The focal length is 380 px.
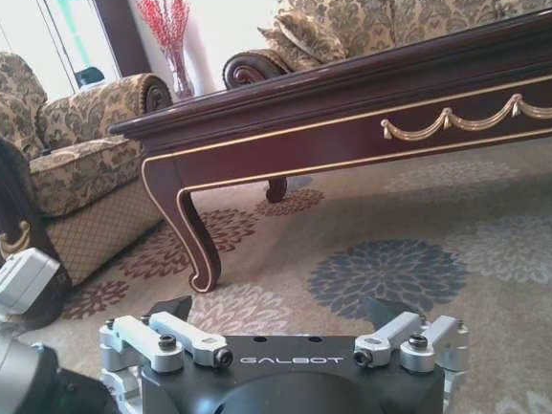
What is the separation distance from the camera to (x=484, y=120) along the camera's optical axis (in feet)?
2.289

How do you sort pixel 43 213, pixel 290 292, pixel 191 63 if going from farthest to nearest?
pixel 191 63 → pixel 43 213 → pixel 290 292

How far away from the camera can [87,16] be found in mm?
2673

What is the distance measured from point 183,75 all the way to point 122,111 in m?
1.404

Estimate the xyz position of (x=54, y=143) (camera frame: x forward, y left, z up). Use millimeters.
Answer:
(1727, 1050, 299)

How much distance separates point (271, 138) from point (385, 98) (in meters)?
0.245

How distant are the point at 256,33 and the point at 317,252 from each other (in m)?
2.131

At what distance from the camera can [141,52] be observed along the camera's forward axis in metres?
2.973

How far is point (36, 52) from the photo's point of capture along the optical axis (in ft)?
9.611

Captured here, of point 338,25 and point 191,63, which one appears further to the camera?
point 191,63

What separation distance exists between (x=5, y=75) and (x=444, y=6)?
2246 mm

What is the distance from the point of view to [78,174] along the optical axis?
1205 mm

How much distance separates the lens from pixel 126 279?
126.6cm

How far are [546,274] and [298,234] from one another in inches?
27.31

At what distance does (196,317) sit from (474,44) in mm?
830

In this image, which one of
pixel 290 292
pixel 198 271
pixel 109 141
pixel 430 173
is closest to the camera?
pixel 290 292

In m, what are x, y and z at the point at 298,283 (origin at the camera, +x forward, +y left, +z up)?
(0.994, -0.058, -0.204)

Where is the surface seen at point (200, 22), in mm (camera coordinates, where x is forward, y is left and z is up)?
(2821, 570, 1390)

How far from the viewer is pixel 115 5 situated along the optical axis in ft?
9.052

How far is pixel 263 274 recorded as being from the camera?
3.553 feet

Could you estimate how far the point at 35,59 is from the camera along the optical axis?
2.952 m

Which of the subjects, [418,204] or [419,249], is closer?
[419,249]

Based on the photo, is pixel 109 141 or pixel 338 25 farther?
pixel 338 25
